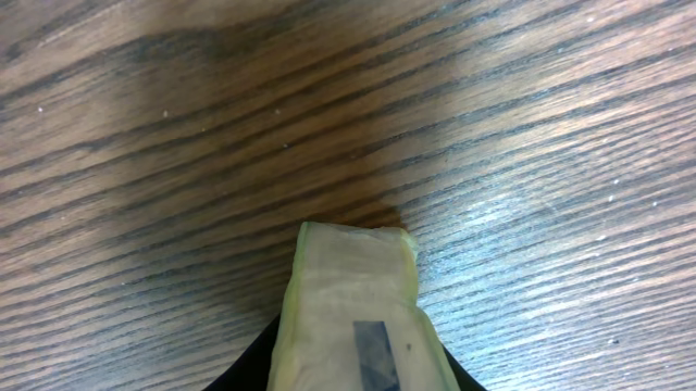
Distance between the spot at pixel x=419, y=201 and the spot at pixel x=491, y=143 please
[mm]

20 millimeters

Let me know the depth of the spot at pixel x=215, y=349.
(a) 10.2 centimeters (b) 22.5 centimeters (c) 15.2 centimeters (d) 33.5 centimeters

a

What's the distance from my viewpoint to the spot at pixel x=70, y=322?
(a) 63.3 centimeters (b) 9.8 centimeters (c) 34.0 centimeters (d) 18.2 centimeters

b

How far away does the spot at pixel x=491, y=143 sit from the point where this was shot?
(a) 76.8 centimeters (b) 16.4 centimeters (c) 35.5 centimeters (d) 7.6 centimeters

d

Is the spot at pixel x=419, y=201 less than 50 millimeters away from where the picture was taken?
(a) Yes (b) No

b

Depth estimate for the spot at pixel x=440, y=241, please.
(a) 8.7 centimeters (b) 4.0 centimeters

a

